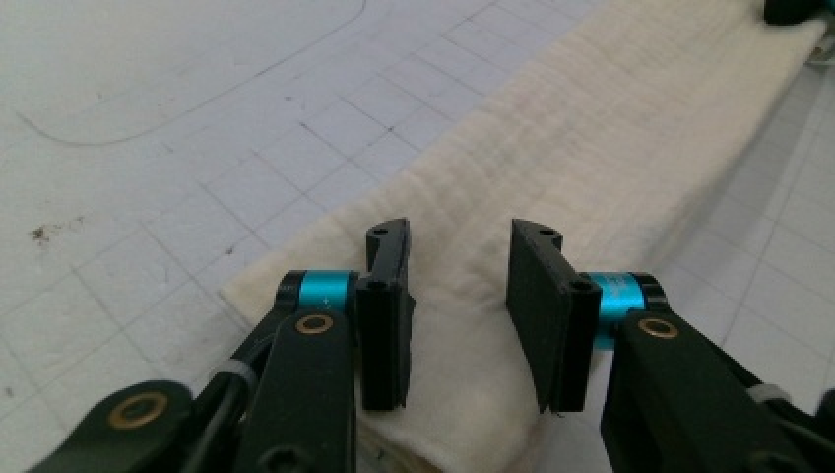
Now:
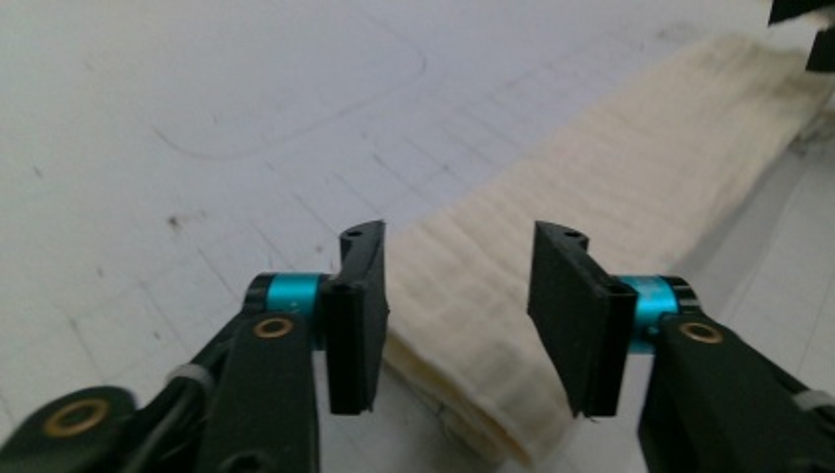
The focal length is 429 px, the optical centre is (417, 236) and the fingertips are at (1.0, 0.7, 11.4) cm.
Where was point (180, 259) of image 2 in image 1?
[47, 283]
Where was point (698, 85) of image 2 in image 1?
[693, 3]
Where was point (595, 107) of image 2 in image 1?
[571, 33]
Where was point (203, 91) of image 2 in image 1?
[85, 60]
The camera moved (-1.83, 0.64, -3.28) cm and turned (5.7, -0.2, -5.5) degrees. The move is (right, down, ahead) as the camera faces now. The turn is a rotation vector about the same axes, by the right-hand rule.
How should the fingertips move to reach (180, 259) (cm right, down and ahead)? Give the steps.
Match in image 1: (47, 283)
Lens distortion: small
Without the rotation = (47, 283) rotated by (-5.7, 0.2, 5.5) degrees = (40, 290)
Shift in x = 40 - 180 = -140 px
Pixels from centre = 40 - 417 = -377 px
Depth = (focal length * move right - pixels from centre * move ahead) / shift = (429 * (-1.83) - (-377) * (-3.28)) / (-140) = (-785.07 - 1236.56) / (-140) = -2021.63 / (-140) = 14.4 cm
Right of the camera = (x - centre x) * depth / focal length = (180 - 417) * 14.4 / 429 = -8.0 cm
Down from the camera = (y - centre y) * depth / focal length = (259 - 236) * 14.4 / 429 = 0.8 cm
Offset = (right, down, depth) - fingertips = (-8.0, 0.8, 14.4) - (1.0, 0.7, 11.4) = (-9.0, 0.1, 3.0) cm
Is that point where the fingertips would close? no
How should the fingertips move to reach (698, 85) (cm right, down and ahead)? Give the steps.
Match in image 1: (693, 3)
Lens distortion: small
Without the rotation = (693, 3) rotated by (-5.7, 0.2, 5.5) degrees = (701, 81)
Shift in y = 81 - 85 = -4 px, too small to triangulate
Depth ≈ 22.3 cm
Right of the camera = (x - centre x) * depth / focal length = (698 - 417) * 22.3 / 429 = 14.6 cm
Down from the camera = (y - centre y) * depth / focal length = (85 - 236) * 22.3 / 429 = -7.8 cm
Offset = (right, down, depth) - fingertips = (14.6, -7.8, 22.3) - (1.0, 0.7, 11.4) = (13.6, -8.5, 10.9) cm
Is that point where the fingertips would close? no
